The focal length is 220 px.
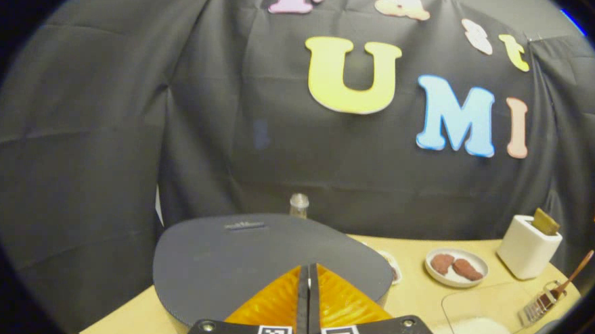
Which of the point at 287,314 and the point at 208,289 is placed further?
the point at 208,289

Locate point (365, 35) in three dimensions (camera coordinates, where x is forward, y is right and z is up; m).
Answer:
(0.684, 0.266, 0.602)

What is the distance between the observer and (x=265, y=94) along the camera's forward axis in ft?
2.459

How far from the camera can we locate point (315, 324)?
0.236ft

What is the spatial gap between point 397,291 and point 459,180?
573 millimetres

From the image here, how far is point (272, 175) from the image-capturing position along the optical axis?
787 mm

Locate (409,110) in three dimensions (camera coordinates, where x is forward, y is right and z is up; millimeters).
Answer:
(690, 406, 236)

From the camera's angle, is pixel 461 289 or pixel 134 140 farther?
pixel 134 140

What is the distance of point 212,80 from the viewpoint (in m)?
0.722

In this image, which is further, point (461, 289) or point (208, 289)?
point (461, 289)

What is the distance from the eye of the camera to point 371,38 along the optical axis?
682 millimetres

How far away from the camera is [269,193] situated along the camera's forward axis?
2.624ft

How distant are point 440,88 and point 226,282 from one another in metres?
0.898

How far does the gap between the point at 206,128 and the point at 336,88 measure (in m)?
0.505

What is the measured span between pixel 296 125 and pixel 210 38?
0.583m

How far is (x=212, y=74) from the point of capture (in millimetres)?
722

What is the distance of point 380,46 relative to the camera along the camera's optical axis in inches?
26.39
